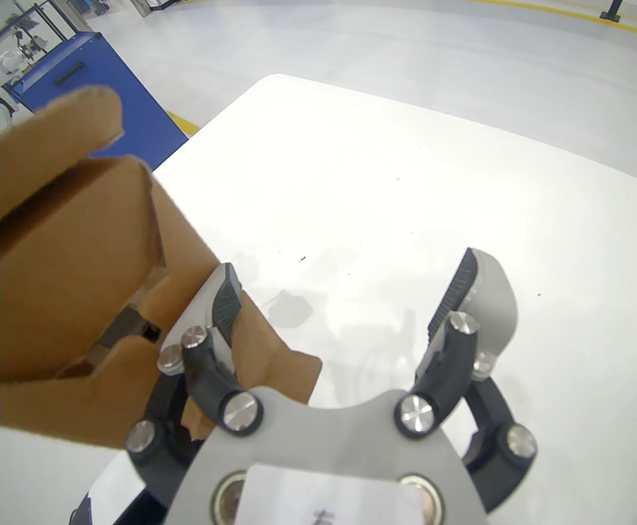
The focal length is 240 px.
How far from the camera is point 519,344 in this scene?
0.869 ft

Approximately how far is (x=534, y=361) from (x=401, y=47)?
2351 mm

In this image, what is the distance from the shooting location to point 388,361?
28.4 cm

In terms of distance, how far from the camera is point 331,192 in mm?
419

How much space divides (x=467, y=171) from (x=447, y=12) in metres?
2.615

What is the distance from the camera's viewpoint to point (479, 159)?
1.270 ft

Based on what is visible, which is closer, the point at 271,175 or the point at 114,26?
the point at 271,175

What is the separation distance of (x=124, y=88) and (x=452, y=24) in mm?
2377

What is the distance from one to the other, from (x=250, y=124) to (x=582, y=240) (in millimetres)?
650

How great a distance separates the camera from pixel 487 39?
1633 mm

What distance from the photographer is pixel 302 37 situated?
7.508 ft

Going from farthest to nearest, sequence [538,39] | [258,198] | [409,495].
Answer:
[538,39], [258,198], [409,495]

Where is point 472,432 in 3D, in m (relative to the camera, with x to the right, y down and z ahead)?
(0.150, 0.184, 0.238)

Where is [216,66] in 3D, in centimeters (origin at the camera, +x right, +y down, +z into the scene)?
(-116.5, -199.7, 242.9)

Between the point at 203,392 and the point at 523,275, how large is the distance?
36.5 cm

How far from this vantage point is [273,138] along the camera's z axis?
1.705 feet

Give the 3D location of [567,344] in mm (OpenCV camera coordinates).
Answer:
(269, 102, 254)

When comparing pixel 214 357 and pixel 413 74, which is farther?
pixel 413 74

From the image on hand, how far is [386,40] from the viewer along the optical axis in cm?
190.4

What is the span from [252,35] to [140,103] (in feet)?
7.761

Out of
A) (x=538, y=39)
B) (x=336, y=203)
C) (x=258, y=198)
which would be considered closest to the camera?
(x=336, y=203)

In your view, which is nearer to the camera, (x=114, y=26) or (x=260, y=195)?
(x=260, y=195)

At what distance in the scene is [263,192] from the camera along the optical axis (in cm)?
45.3
